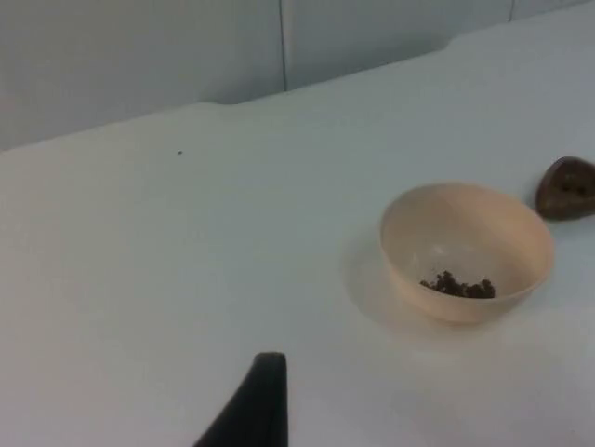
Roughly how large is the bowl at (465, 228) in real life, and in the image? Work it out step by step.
Real size ≈ 14.4 cm
Edge pixels: (390, 272), (546, 227)
Size in the image = √((546 − 390)² + (272 − 227)²) = 162 px
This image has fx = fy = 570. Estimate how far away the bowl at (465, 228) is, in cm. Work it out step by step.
Distance from the camera = focal length × real size ÷ size in the image = 570 × 14.4 ÷ 162 = 50.7 cm
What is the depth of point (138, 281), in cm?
55.2
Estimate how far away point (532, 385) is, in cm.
46.7
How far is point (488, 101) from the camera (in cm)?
77.1
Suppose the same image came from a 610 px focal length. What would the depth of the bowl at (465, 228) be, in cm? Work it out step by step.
Distance from the camera = focal length × real size ÷ size in the image = 610 × 14.4 ÷ 162 = 54.2 cm
